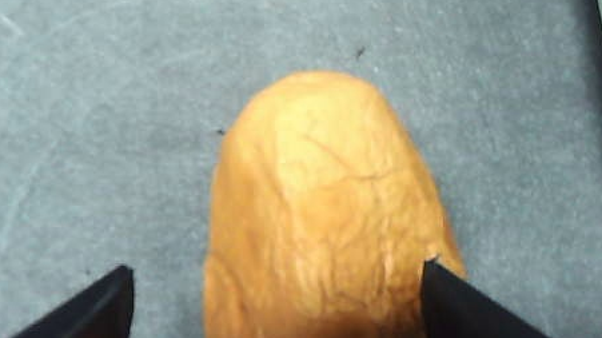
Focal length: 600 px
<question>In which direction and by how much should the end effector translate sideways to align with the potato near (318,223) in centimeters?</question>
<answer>To be in line with the potato near (318,223), the fingertips should slide 0.8 cm right.</answer>
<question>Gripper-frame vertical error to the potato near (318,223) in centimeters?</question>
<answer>According to the wrist camera, the potato near (318,223) sits relative to the claw's center line at 1.4 cm up.</answer>
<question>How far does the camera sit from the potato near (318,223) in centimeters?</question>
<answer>The potato near (318,223) has a depth from the camera of 11.8 cm.</answer>
